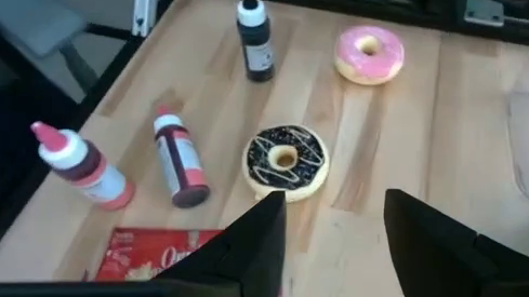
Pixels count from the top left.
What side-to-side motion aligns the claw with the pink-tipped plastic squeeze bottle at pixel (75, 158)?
18.9 centimetres to the left
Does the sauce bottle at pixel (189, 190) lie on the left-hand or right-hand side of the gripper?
left
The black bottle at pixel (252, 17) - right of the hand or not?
no
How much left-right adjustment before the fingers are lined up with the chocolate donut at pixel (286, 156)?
3.4 centimetres to the left
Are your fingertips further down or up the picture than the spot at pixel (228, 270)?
up
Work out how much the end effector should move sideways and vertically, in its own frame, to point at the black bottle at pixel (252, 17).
6.8 centimetres to the left and 5.6 centimetres up
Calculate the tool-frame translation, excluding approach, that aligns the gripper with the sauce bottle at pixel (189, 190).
11.8 centimetres to the left and 8.8 centimetres down
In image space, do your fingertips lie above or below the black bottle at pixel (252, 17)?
below
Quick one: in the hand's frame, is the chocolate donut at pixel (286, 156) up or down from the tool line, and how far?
6.9 centimetres down
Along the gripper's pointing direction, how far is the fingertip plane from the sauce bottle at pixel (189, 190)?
18.4 centimetres
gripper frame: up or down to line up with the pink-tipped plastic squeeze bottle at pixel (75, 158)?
down
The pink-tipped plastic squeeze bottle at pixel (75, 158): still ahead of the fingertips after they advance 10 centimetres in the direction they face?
yes
